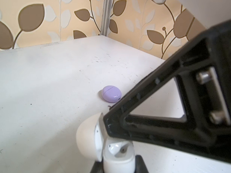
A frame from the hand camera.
Fingertips: closer than 40 centimeters to the closed lavender case at pixel (111,96)?
[A] No
[B] Yes
[B]
Give the straight-line distance between the white charging case at pixel (118,170) and the tool tip.
[A] 2.3 centimeters
[B] 4.0 centimeters
[A]
